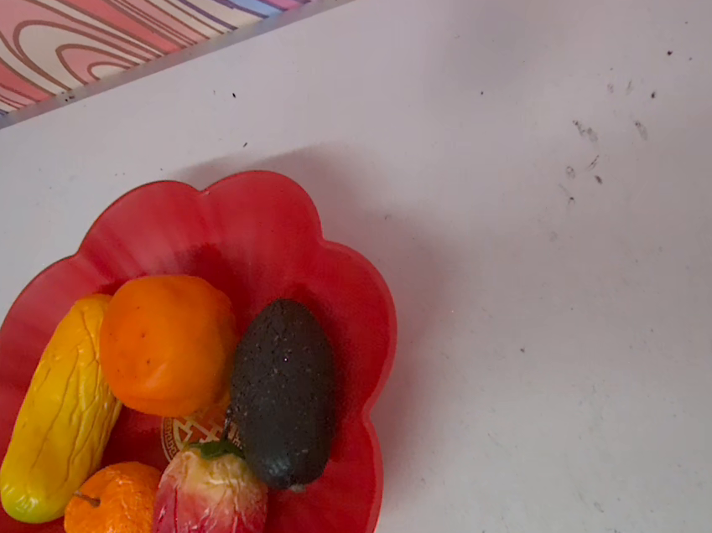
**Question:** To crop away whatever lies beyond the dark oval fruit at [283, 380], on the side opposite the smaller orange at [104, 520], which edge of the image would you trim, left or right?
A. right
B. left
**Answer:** A. right

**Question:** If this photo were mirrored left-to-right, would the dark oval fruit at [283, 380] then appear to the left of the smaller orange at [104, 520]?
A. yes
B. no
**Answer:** A. yes

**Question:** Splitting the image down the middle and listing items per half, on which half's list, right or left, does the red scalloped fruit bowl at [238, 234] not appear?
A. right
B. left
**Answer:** A. right

